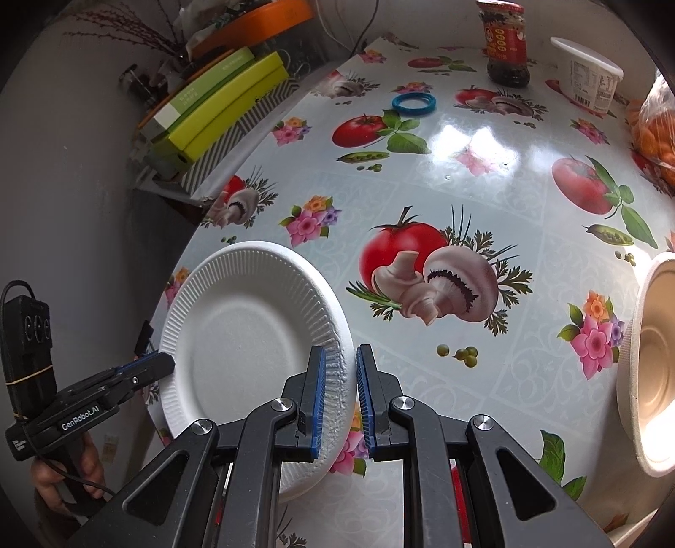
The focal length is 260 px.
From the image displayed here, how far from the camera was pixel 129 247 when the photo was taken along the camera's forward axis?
2.584ft

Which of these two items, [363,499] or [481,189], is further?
[481,189]

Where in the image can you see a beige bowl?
(652, 371)

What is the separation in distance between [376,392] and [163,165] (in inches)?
23.09

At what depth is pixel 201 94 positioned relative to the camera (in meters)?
0.320

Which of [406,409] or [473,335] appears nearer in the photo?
[406,409]

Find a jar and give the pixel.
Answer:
(504,42)

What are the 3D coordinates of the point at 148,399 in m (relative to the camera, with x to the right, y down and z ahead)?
(-0.221, 0.133, 0.223)

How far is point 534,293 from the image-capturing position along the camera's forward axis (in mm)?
131

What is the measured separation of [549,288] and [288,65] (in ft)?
2.017

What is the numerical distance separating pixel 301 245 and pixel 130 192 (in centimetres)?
96.3

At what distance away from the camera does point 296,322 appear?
0.147 meters

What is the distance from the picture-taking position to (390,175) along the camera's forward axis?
0.214 meters

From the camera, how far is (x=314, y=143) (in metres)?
0.282

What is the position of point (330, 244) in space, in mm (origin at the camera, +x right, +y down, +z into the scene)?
(-5, -34, 207)

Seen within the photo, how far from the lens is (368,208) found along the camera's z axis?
20.8 cm

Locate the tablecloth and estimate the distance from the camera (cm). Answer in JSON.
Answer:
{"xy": [485, 190], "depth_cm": 17.3}

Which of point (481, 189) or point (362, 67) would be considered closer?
point (481, 189)

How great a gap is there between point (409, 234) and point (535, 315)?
10.7 cm

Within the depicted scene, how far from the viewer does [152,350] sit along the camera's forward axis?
0.252 m
